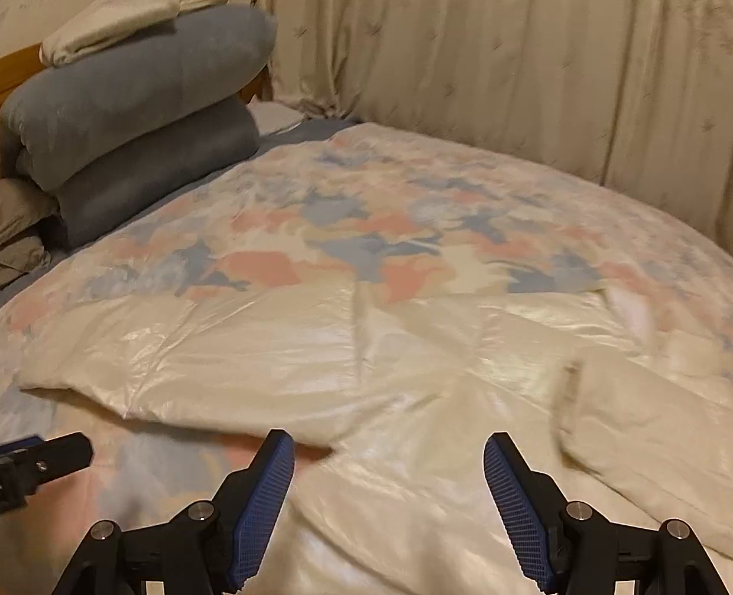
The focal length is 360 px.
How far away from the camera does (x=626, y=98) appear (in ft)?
3.25

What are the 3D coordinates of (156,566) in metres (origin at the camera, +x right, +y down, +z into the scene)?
(-0.045, 0.054, 0.050)

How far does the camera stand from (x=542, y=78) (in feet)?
3.73

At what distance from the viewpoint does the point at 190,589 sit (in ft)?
0.15

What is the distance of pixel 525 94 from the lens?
1208 mm

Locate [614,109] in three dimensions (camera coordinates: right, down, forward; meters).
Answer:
(0.958, -0.785, 1.044)

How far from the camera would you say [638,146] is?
1.06 meters

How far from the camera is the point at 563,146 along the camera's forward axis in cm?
124.1

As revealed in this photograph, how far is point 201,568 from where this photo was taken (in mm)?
51

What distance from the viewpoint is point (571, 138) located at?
3.953 feet

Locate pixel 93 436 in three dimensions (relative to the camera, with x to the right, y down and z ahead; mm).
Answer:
(-229, 107, 221)

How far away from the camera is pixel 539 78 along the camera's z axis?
1.14 m
